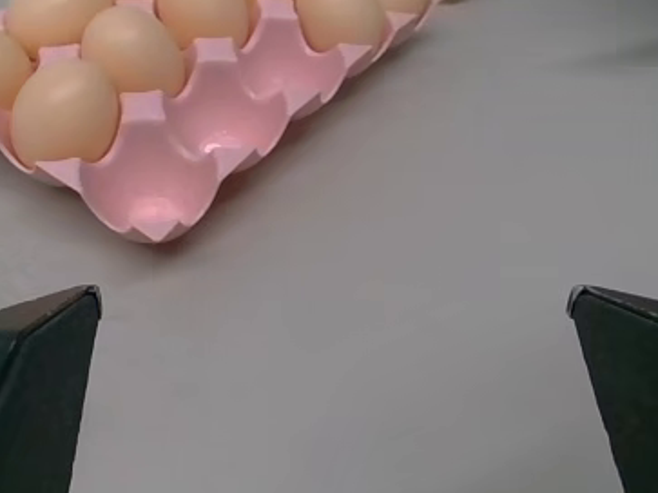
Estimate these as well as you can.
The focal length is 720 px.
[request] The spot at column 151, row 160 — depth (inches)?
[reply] 9.8 inches
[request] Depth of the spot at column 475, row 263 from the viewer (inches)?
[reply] 10.6 inches
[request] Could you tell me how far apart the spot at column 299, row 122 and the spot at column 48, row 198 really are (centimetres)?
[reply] 11.4 centimetres
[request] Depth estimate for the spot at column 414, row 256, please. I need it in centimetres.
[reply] 26.7 centimetres
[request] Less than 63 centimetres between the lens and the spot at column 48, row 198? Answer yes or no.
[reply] Yes
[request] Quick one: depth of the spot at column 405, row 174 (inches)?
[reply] 11.8 inches
